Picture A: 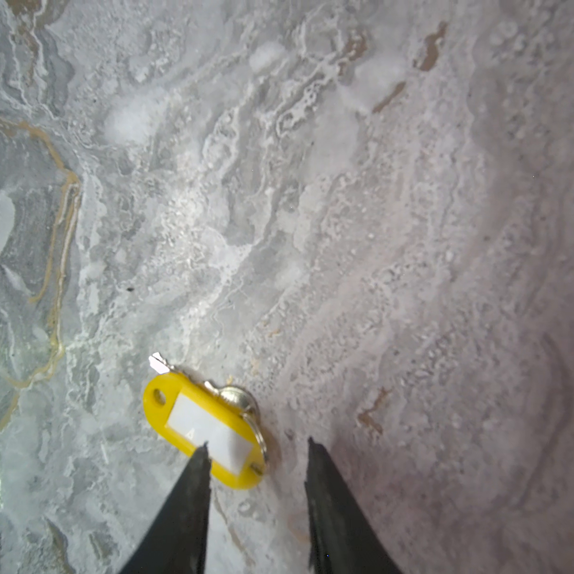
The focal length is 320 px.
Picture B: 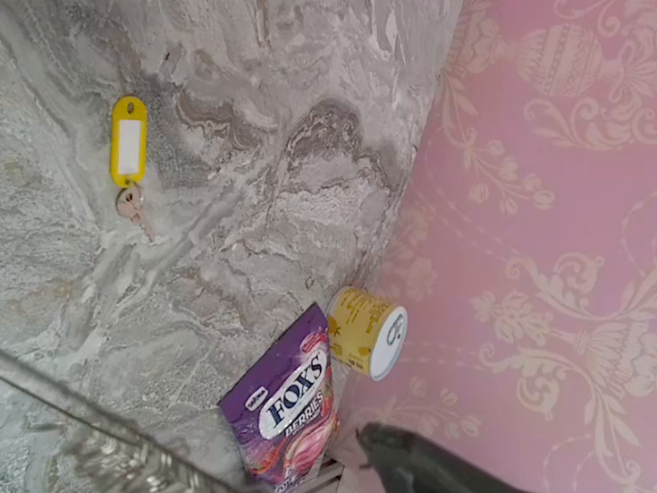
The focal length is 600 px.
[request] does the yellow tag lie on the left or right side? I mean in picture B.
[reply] Left.
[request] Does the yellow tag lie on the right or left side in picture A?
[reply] Left.
